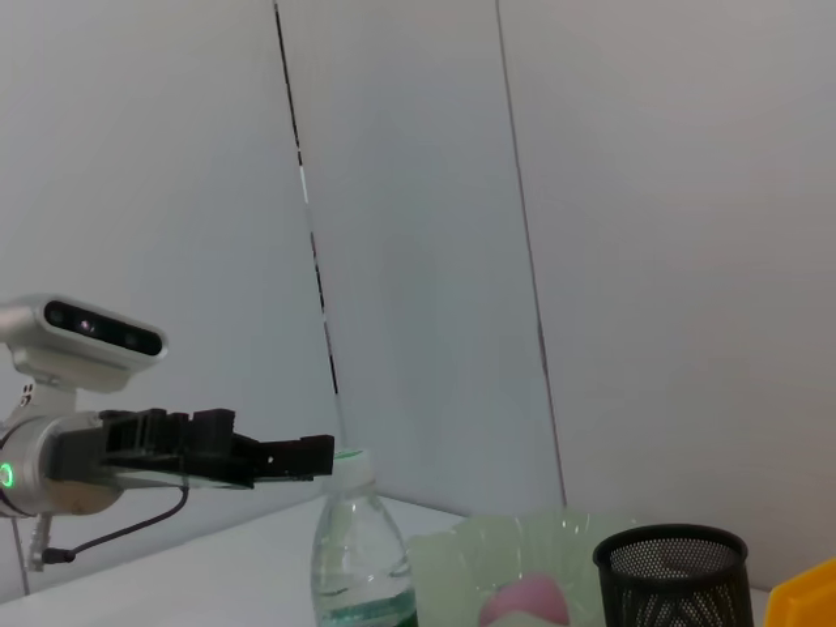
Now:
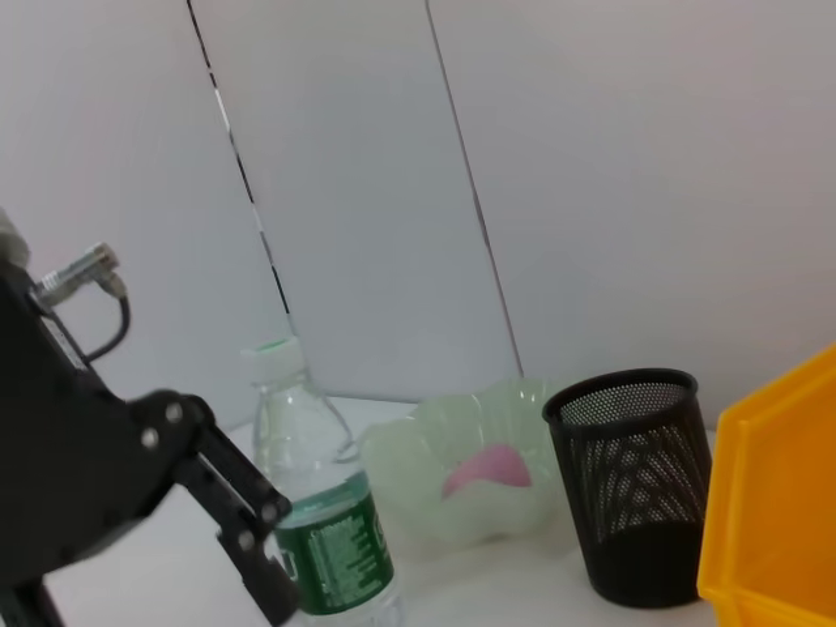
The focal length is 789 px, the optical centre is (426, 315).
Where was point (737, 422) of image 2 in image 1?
[787, 599]
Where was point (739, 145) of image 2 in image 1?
[804, 319]
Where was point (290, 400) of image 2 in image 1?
[354, 508]
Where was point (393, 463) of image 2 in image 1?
[432, 576]
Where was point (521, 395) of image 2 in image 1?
[564, 524]
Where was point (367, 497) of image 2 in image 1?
[413, 614]
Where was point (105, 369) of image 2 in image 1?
hidden
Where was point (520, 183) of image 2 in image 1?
[585, 318]
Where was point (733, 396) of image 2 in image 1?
[777, 559]
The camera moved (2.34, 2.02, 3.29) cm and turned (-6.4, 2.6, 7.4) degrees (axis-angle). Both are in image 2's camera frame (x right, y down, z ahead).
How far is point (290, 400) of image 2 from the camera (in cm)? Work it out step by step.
In image 1: (354, 508)
Lens distortion: small
Corrected for the turn = (354, 508) rotated by (6.4, -2.6, -7.4) degrees = (339, 427)
Shift in x = 339 - 290 = 49 px
Pixels from centre = 339 - 426 = -87 px
Depth = (focal length · move right - pixels from centre · move ahead) / shift = (789 · 2.34 - (-87) · 3.29) / 49 = (1846.26 - (-286.23)) / 49 = 2132.49 / 49 = 43.5 cm
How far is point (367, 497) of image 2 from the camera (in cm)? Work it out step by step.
In image 1: (413, 614)
Lens distortion: small
Corrected for the turn = (413, 614) rotated by (6.4, -2.6, -7.4) degrees = (410, 519)
Shift in x = 410 - 367 = 43 px
Pixels from centre = 410 - 426 = -16 px
Depth = (focal length · move right - pixels from centre · move ahead) / shift = (789 · 2.34 - (-16) · 3.29) / 43 = (1846.26 - (-52.64)) / 43 = 1898.9 / 43 = 44.2 cm
